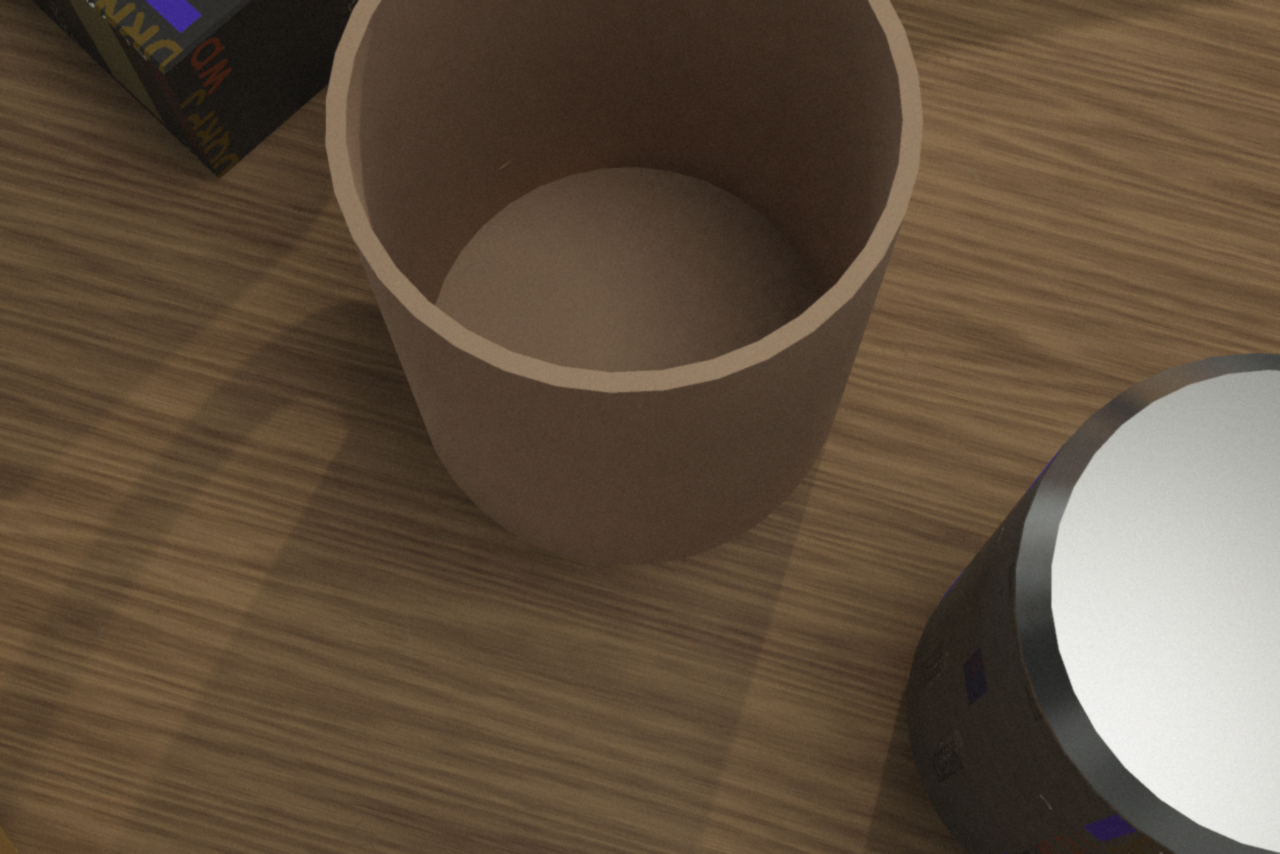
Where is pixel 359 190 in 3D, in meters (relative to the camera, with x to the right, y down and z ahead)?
(-0.042, -0.036, 0.264)

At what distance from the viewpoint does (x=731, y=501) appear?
0.32m

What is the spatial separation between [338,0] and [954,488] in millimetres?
160

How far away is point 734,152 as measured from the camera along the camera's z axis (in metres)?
0.35

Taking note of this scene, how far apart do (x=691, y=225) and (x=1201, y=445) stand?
149 mm

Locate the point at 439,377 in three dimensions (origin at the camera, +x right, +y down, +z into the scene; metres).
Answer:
(-0.031, -0.008, 0.271)

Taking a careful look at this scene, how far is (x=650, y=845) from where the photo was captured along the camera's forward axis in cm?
33.1

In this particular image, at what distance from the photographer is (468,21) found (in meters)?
0.29

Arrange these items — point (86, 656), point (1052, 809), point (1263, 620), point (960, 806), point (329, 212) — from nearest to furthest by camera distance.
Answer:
1. point (1263, 620)
2. point (1052, 809)
3. point (960, 806)
4. point (86, 656)
5. point (329, 212)

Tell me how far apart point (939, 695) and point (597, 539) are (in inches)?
2.80

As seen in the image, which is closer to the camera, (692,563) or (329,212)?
(692,563)

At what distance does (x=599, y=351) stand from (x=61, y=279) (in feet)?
0.38

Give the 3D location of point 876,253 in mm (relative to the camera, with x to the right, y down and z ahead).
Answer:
(34, -25, 251)

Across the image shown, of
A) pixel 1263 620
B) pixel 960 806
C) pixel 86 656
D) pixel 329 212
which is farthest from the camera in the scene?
pixel 329 212

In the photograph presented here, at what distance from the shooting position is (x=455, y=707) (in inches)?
13.34

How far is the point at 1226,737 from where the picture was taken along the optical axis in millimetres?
228

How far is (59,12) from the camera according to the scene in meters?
0.37

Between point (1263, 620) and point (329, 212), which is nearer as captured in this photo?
point (1263, 620)

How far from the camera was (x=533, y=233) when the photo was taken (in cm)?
36.4

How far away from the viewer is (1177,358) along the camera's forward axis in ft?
1.18

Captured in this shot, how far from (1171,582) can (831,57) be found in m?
0.11

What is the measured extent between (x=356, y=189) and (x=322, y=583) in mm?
113

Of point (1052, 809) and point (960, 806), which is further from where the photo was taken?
point (960, 806)
